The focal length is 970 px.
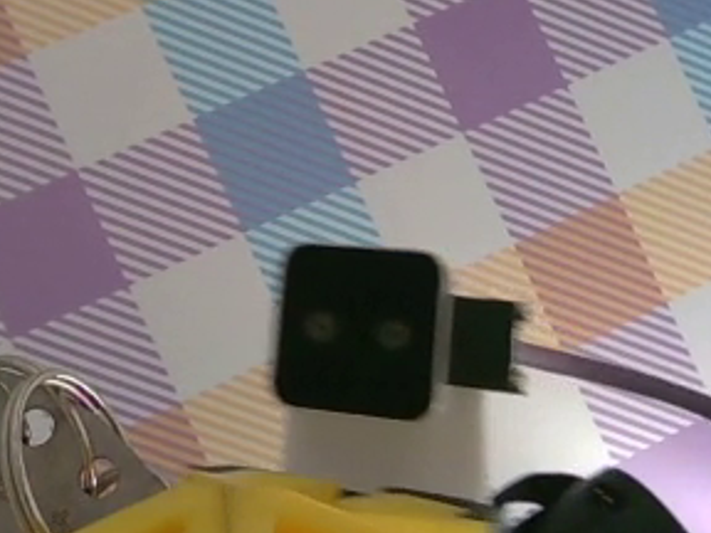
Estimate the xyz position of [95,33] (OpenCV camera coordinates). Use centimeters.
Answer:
(-18.1, -16.3, 65.1)

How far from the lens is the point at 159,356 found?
66.6 centimetres

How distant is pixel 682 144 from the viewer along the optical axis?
755 mm

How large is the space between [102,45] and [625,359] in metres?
0.44

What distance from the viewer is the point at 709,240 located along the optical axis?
0.76 metres

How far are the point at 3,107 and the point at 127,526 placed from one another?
2.006ft

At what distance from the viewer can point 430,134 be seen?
710 mm

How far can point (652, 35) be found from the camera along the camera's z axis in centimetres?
74.9

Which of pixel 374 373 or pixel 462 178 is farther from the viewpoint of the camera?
pixel 462 178

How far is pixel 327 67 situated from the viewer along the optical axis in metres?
0.69

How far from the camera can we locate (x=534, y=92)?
2.387ft

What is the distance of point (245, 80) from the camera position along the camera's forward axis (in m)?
0.68

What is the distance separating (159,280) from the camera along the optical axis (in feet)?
2.18

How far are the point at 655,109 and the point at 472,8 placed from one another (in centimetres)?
15.8

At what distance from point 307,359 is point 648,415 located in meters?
0.56

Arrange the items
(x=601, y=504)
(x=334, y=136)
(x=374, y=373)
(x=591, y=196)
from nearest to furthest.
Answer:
(x=374, y=373)
(x=601, y=504)
(x=334, y=136)
(x=591, y=196)

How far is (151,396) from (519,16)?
38.3 cm

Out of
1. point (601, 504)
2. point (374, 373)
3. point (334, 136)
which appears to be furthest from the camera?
point (334, 136)

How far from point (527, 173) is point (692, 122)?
0.14m

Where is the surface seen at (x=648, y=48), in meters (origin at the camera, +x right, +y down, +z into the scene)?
(0.218, -0.165, 0.748)

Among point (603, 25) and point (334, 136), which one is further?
point (603, 25)

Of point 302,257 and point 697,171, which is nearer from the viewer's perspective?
point 302,257

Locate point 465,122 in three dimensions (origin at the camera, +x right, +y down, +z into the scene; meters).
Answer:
(0.079, -0.106, 0.715)
